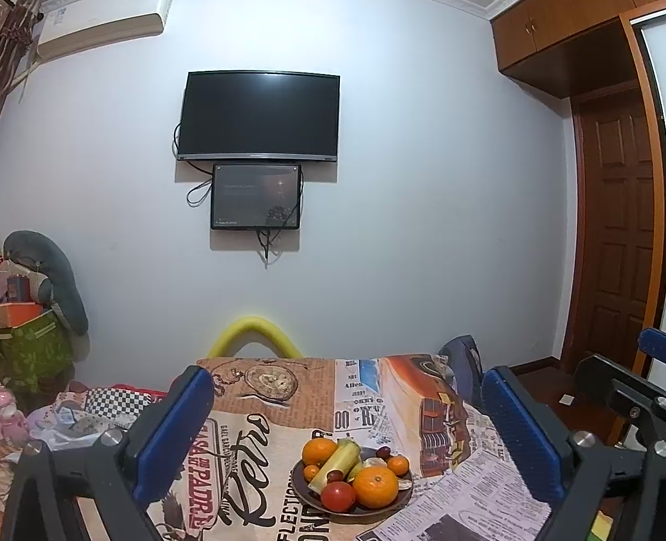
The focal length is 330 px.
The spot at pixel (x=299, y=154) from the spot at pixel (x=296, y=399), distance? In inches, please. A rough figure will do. Approx. 42 in
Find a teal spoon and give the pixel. No teal spoon visible
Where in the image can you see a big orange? (x=375, y=486)
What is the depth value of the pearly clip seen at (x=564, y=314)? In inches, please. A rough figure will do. No pearly clip visible
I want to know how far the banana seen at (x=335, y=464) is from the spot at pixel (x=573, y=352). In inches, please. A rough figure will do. Approx. 88 in
